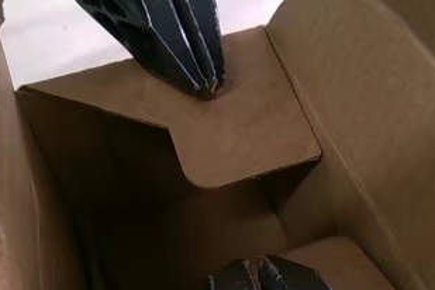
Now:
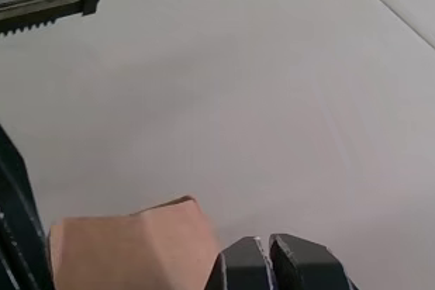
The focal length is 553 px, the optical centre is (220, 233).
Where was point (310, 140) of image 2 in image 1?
out of view
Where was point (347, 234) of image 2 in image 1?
hidden
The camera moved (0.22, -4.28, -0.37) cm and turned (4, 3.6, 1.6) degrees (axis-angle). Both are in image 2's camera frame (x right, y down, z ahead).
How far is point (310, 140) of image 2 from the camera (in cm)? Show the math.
In image 1: out of view, so can't triangulate
Estimated depth ≈ 22.7 cm
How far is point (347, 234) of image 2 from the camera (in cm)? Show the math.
In image 1: hidden, so can't triangulate
Estimated depth ≈ 20.2 cm
